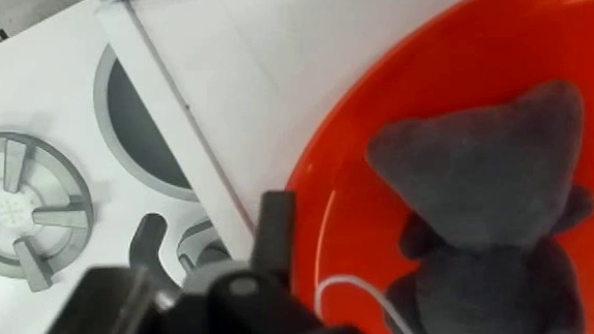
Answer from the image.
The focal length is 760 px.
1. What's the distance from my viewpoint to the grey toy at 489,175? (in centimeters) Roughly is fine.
I'd estimate 16 cm.
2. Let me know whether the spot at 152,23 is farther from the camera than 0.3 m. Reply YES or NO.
NO
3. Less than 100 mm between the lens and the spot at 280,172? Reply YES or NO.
NO
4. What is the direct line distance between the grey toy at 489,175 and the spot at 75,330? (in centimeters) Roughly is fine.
That's roughly 9 cm.
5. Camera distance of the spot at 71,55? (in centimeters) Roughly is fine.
Roughly 60 cm from the viewpoint.
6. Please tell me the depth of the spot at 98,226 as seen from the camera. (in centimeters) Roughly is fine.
It's roughly 65 cm from the lens.
